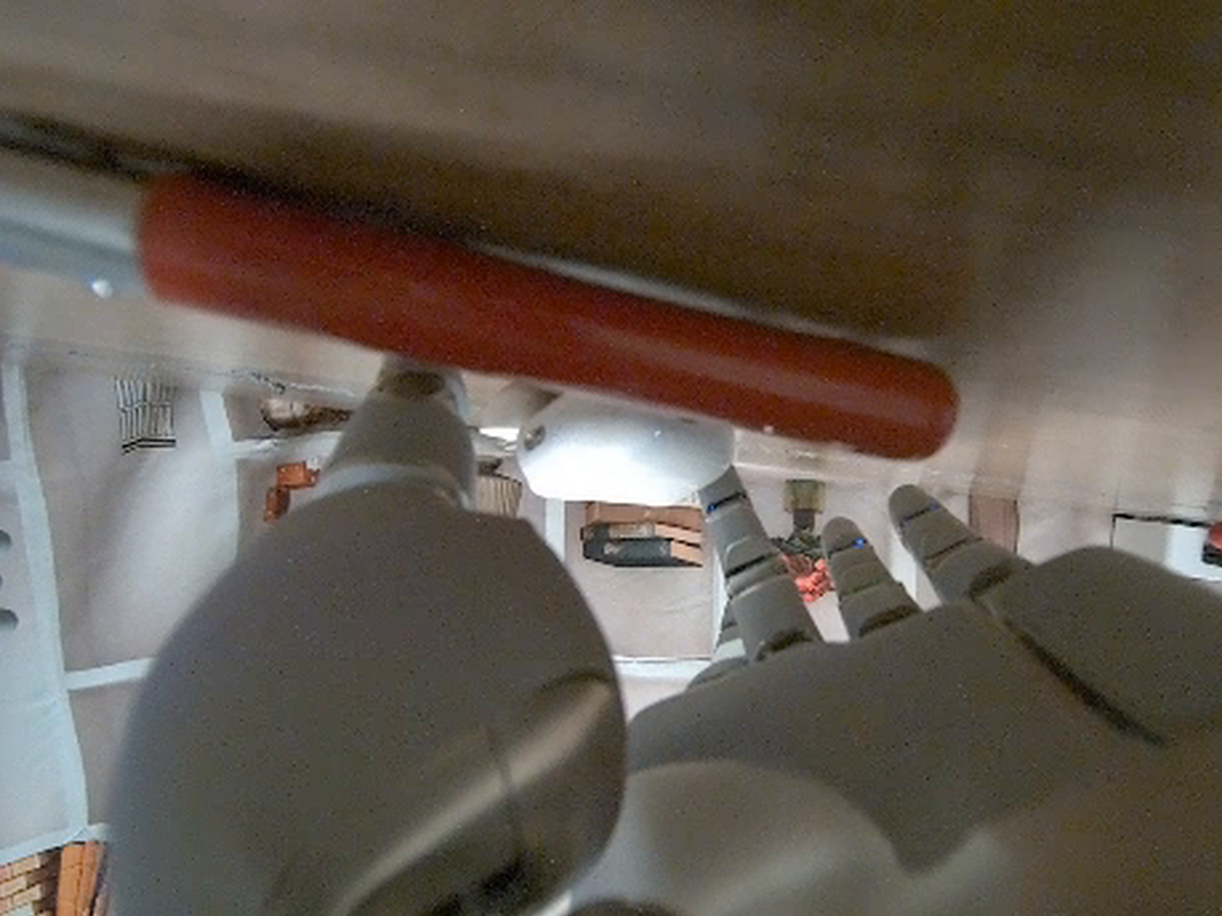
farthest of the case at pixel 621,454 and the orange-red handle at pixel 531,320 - The case
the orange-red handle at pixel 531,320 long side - 8.5 centimeters
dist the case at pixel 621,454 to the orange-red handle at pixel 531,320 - 8.2 centimeters
